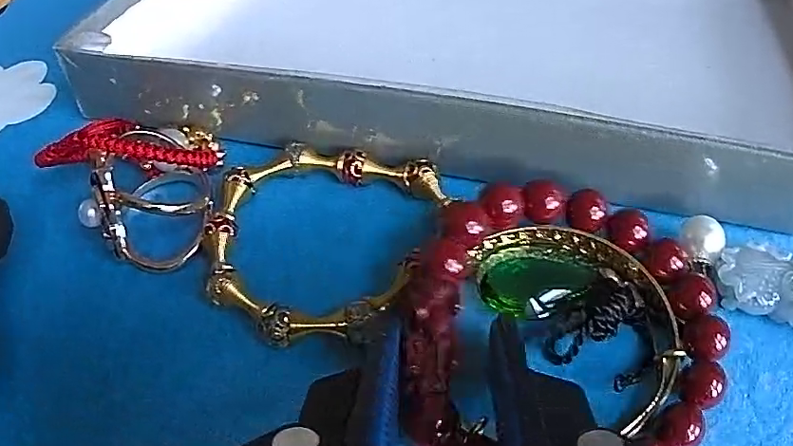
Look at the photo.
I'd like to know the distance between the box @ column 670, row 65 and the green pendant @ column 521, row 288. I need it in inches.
4.8 inches
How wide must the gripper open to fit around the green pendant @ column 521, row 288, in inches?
0.6 inches
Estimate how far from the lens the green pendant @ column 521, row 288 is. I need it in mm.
134 millimeters
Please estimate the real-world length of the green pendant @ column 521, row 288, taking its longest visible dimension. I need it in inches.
1.0 inches
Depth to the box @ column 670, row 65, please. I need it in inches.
8.2 inches
